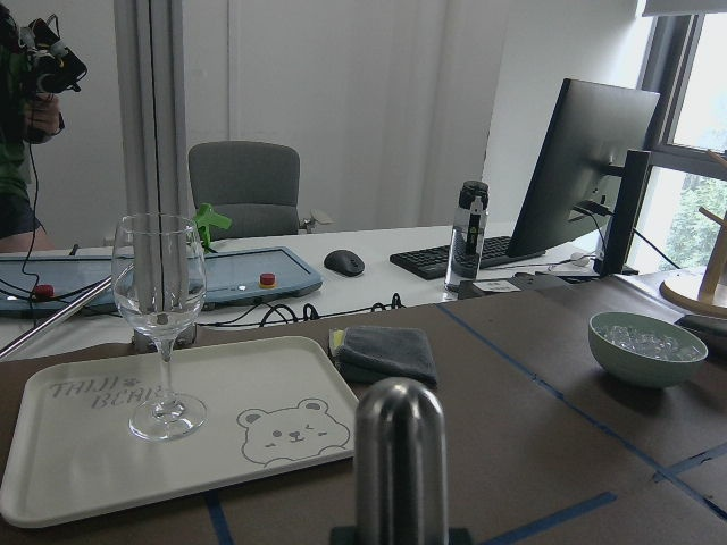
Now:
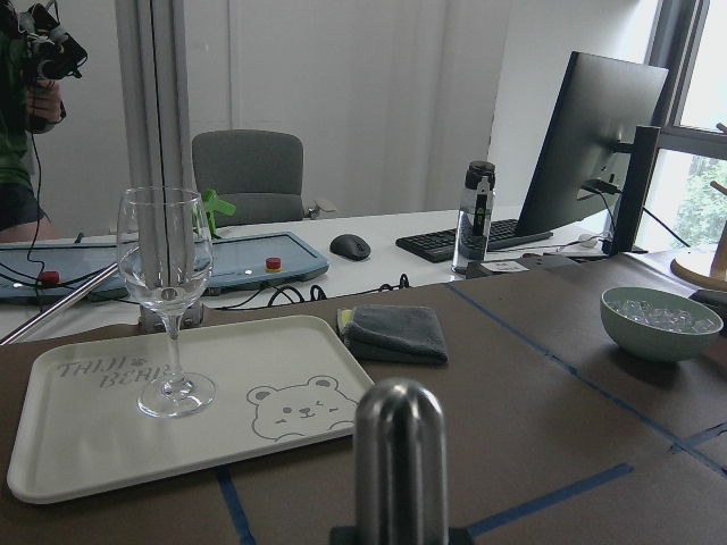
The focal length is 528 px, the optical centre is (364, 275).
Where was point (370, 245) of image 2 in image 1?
[364, 261]
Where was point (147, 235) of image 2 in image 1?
[142, 261]
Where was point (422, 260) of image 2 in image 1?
[415, 277]
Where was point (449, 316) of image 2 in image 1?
[439, 338]
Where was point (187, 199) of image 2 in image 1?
[183, 227]
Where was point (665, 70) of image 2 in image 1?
[656, 95]
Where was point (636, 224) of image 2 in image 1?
[627, 246]
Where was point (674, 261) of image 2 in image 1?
[663, 284]
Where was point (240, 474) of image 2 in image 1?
[229, 499]
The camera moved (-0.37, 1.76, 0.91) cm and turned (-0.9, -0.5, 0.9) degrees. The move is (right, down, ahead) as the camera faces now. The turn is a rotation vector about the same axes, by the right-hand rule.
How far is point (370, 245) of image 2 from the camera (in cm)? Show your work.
Match in image 1: (364, 261)
Lens distortion: small
Corrected for the turn = (364, 261) rotated by (0.9, 0.5, -0.9) degrees = (368, 253)
Disparity in y = 253 − 245 = 8 px, too small to triangulate
Depth by eye ≈ 125.6 cm
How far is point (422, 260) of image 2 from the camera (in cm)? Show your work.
Match in image 1: (415, 277)
Lens distortion: small
Corrected for the turn = (415, 277) rotated by (0.9, 0.5, -0.9) degrees = (420, 268)
Disparity in y = 268 − 260 = 8 px, too small to triangulate
Depth by eye ≈ 118.2 cm
